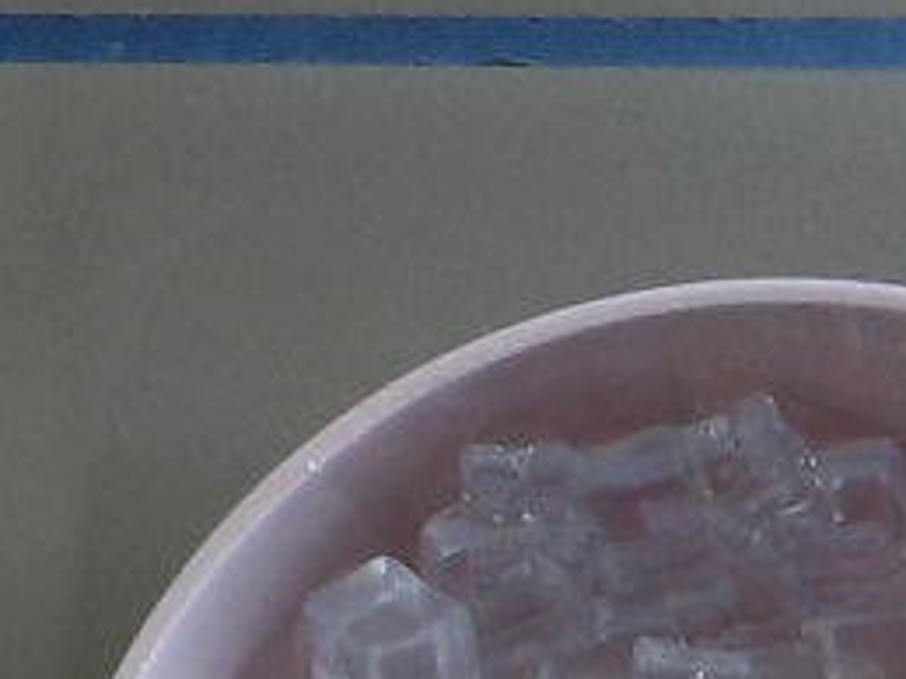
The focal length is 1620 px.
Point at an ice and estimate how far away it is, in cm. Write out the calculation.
Position in the image: (390, 642)
Endpoints: (309, 661), (477, 661)
Apparent size = 477 - 309 = 168 px
Real size: about 2.8 cm
Distance = focal length * real size / apparent size = 1620 * 2.8 / 168 = 27.0 cm
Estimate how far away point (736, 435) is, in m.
0.262
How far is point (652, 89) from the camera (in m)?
0.316
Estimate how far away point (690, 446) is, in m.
0.263
